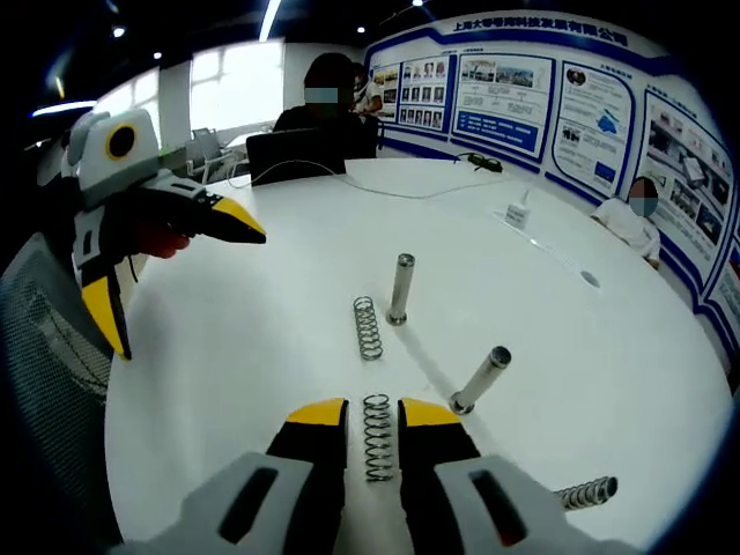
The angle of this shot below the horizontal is 38°.
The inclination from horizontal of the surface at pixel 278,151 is 72°.
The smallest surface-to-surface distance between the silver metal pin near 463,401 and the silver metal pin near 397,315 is 0.071 meters.
